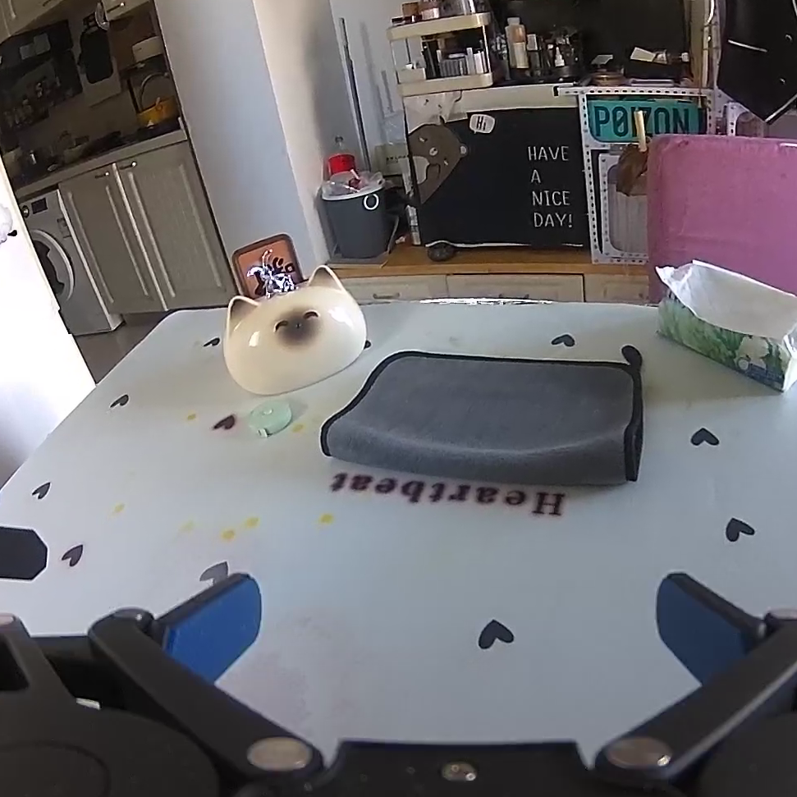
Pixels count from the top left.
Longest visible extent of the white cat-shaped ceramic bowl? No need to be exact.
Answer: 18 cm or so.
Looking at the picture, what's the actual width of the white cat-shaped ceramic bowl? No need to be exact.
Answer: It measures about 11 cm.
Please determine how far apart the tissue box at [758, 330] and the white cat-shaped ceramic bowl at [288, 341] are. No need to be exact.
Answer: ~51 cm
